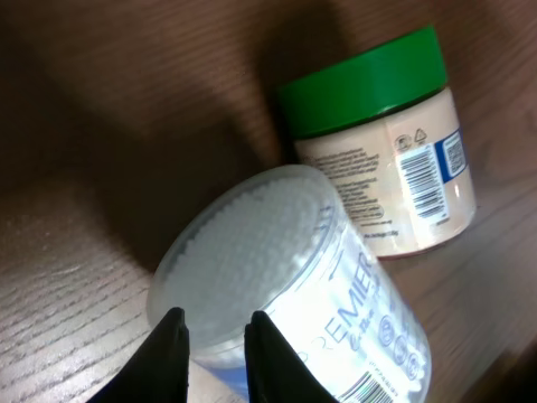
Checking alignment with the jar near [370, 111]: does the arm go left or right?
right
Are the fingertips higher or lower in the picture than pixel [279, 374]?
higher
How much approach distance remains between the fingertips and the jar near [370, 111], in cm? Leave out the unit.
6.4
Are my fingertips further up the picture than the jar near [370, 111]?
no
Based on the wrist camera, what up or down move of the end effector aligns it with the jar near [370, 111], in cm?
4.3 up
